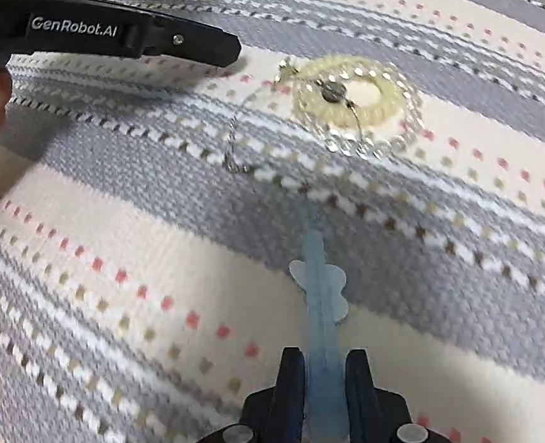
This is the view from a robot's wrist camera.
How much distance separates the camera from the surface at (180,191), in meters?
Its depth is about 0.171 m.
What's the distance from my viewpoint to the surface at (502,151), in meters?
It's 0.163 m away.
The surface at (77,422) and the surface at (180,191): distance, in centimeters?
approx 10.7 cm
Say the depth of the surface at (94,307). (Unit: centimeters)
Roughly 14.7 cm from the viewpoint.
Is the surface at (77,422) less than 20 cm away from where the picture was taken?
yep
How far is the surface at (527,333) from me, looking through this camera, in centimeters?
Roughly 11.9 cm from the viewpoint.
